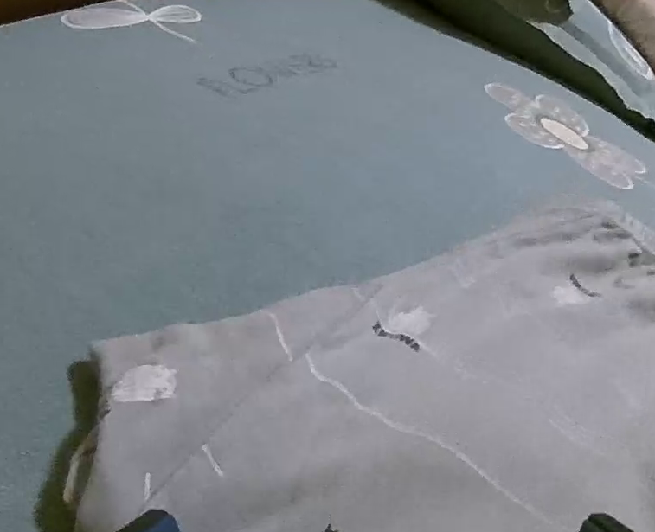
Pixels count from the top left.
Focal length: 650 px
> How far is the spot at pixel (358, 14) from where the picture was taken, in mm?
Close to 611mm.
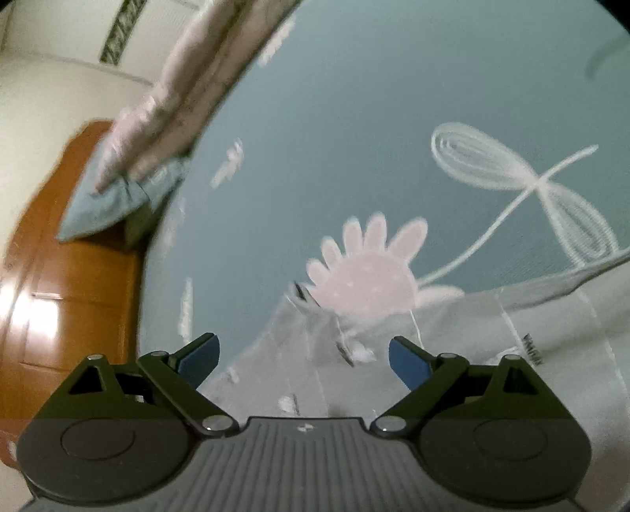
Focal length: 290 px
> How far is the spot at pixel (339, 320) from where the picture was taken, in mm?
Close to 214mm.
